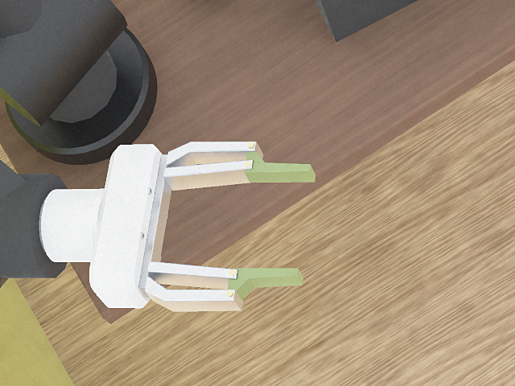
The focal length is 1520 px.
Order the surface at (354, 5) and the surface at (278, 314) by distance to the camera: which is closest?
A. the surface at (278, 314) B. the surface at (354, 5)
B. the surface at (354, 5)

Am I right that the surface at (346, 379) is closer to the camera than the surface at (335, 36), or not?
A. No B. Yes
A. No

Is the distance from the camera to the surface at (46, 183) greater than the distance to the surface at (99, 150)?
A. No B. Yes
A. No

